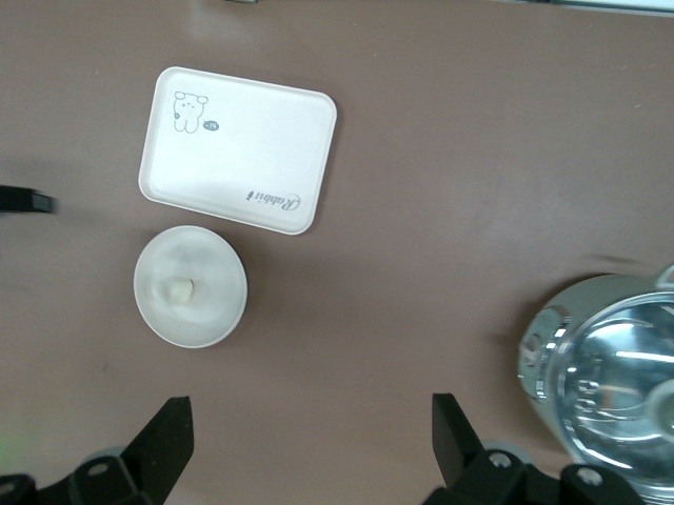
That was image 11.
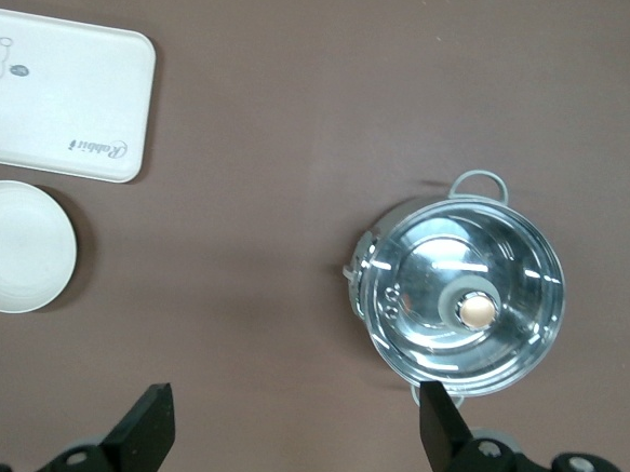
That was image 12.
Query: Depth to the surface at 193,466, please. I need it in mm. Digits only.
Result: 670
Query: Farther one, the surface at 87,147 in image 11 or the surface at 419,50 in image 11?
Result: surface at 87,147 in image 11
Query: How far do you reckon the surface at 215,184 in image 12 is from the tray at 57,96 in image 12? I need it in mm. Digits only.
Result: 269
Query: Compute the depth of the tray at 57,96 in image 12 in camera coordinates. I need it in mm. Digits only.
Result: 628
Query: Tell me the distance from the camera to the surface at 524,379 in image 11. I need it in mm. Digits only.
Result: 525
